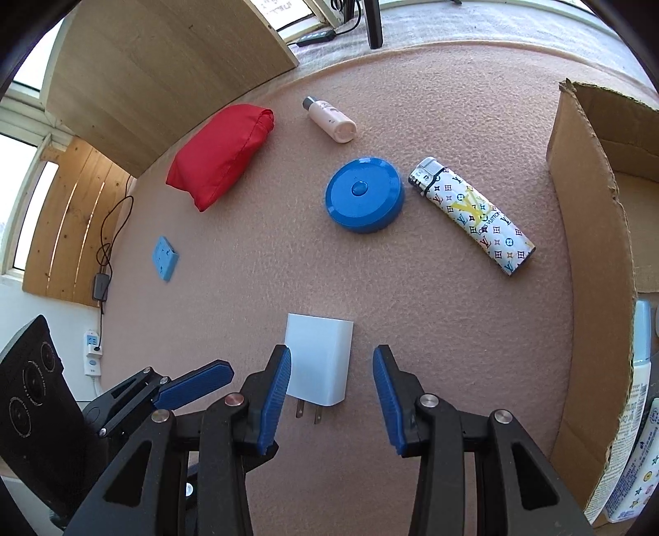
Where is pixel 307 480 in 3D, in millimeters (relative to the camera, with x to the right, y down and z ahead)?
(-16, 135, 138)

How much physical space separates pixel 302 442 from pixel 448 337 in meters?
0.114

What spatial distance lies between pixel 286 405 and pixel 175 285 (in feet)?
0.639

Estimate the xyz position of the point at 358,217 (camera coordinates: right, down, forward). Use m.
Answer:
(0.016, -0.039, 0.141)

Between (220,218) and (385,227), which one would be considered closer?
(385,227)

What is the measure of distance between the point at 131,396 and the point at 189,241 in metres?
0.182

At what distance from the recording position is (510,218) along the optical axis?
4.35 inches

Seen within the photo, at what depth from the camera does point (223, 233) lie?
0.723 feet

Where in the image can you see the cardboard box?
(585,248)

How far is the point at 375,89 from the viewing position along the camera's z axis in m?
0.170

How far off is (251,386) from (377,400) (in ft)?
0.245

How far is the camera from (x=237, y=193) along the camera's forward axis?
0.223m

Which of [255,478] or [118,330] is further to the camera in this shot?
[118,330]

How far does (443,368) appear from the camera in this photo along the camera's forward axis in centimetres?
11.7

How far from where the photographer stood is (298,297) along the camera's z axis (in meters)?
0.167

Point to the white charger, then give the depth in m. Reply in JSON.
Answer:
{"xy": [319, 365], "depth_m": 0.127}

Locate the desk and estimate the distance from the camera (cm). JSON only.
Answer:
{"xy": [412, 309], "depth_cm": 13.1}

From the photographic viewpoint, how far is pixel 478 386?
0.348 feet

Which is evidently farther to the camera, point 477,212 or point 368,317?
point 368,317

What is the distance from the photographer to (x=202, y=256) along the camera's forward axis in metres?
0.232
